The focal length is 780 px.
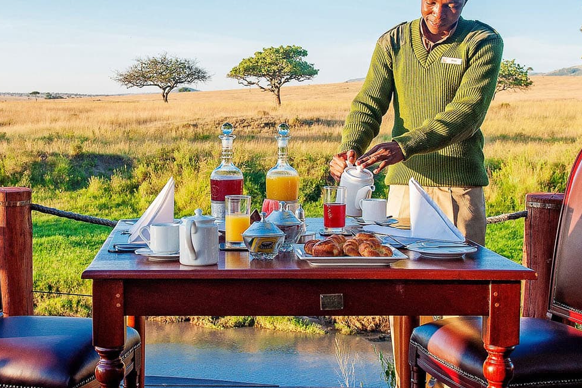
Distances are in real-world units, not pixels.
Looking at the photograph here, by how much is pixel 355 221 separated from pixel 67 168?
13544 mm

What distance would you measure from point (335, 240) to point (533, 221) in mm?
1317

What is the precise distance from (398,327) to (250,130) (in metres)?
17.1

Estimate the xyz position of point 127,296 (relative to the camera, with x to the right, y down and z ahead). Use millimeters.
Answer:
(-365, 230, 1746)

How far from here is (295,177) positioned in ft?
7.56

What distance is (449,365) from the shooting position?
2066mm

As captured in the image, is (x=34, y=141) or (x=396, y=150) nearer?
(x=396, y=150)

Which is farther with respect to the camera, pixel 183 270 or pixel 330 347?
pixel 330 347

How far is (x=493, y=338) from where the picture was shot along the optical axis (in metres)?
1.82

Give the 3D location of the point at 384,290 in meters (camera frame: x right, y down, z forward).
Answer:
(0.21, 0.22, 1.79)

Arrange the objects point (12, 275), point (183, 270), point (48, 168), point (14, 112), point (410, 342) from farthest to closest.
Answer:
point (14, 112), point (48, 168), point (12, 275), point (410, 342), point (183, 270)

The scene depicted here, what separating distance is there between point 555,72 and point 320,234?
61.3 metres

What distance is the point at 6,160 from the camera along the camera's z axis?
15590 mm

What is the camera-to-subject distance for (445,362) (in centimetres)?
209

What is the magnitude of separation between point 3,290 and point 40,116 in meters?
20.7

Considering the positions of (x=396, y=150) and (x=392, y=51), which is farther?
(x=392, y=51)

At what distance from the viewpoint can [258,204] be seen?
13125 mm

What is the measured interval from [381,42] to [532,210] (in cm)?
85

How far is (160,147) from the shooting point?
648 inches

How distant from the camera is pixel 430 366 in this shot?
2.18 metres

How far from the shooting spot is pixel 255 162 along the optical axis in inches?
571

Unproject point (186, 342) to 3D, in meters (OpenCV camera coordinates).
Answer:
(-1.10, 1.56, 8.22)

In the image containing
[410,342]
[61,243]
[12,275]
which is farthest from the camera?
[61,243]
